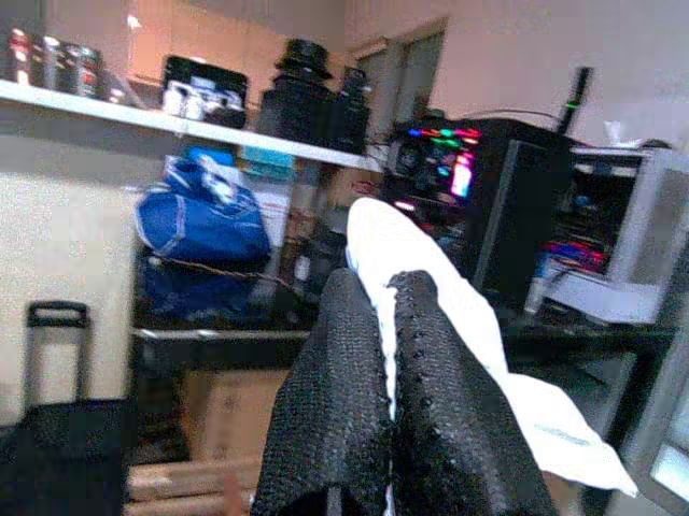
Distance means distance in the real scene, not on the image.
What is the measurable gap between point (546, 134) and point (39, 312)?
1307mm

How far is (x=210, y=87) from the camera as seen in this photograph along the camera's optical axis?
1143 mm

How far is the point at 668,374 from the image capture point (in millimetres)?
1191

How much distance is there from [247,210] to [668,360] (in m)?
1.187

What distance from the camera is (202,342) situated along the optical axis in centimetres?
65.6

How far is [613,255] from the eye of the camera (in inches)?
47.22

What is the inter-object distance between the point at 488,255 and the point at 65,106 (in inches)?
38.48

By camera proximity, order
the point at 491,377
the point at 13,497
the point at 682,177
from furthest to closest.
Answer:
the point at 682,177 > the point at 13,497 > the point at 491,377

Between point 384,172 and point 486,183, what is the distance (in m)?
0.362

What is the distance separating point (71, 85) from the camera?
3.547 ft

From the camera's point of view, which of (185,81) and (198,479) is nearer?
(198,479)

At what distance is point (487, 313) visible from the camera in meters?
0.102

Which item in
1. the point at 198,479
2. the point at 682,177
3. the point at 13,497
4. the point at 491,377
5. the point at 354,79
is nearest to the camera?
the point at 491,377

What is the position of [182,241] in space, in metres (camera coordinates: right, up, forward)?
(-0.352, 0.025, 0.935)

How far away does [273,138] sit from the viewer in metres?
1.126

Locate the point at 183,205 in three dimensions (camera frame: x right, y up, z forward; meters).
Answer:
(-0.362, 0.105, 0.968)

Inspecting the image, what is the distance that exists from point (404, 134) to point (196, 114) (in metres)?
0.540

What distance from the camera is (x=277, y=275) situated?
98.4cm

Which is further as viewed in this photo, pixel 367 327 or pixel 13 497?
pixel 13 497

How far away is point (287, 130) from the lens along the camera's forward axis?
1.180 metres

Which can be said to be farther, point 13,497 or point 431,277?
point 13,497

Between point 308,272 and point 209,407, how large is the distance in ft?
0.966

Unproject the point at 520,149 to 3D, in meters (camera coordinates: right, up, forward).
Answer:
(0.338, 0.199, 0.839)
